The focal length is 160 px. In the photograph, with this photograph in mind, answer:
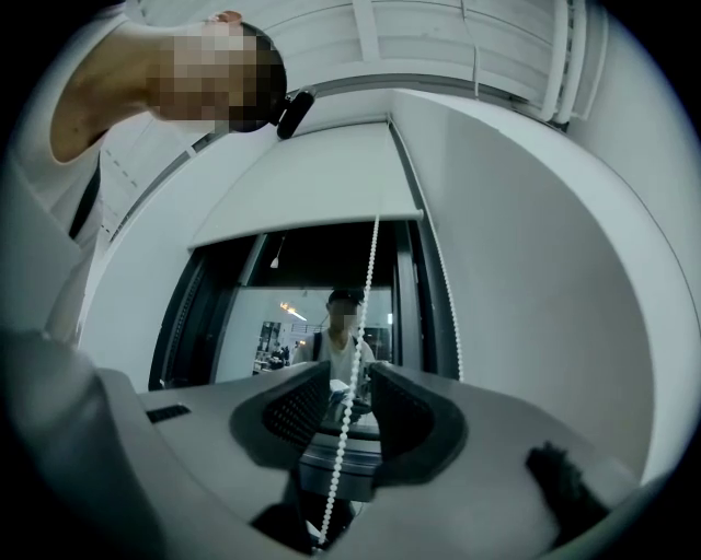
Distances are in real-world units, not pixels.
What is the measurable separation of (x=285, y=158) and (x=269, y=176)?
192mm

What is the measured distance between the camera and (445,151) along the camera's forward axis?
0.218 metres

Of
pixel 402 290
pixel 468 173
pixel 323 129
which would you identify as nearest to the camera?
pixel 468 173

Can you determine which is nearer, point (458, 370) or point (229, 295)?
point (458, 370)

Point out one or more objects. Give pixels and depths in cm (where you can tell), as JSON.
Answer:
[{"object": "window", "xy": [306, 318]}, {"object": "chain", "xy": [364, 312]}, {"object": "pale roller blind", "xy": [317, 193], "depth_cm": 42.3}]

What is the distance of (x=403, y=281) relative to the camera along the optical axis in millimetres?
318

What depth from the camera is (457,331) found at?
0.218 m

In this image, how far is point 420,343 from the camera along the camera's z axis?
260mm

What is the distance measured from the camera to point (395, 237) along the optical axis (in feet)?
1.230

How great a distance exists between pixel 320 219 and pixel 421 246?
226mm

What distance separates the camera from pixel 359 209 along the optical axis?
13.95 inches

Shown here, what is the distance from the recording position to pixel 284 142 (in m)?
0.848

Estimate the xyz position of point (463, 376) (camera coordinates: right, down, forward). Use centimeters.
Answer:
(15.6, 13.6, 18.5)

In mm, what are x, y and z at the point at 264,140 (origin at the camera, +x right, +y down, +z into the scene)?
(-533, -848, 762)

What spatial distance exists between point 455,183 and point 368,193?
0.222m

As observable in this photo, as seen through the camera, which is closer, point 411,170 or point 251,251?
point 411,170

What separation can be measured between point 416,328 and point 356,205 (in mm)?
294

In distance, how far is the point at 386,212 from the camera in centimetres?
33.6
